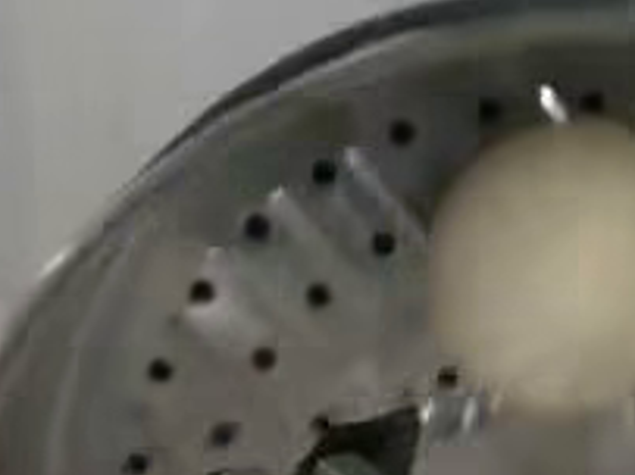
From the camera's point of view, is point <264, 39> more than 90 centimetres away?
no
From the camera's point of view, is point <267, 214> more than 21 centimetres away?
yes
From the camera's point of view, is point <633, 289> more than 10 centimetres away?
yes
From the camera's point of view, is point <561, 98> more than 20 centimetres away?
yes
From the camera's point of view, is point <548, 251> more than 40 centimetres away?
no
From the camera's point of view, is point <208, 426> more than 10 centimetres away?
yes
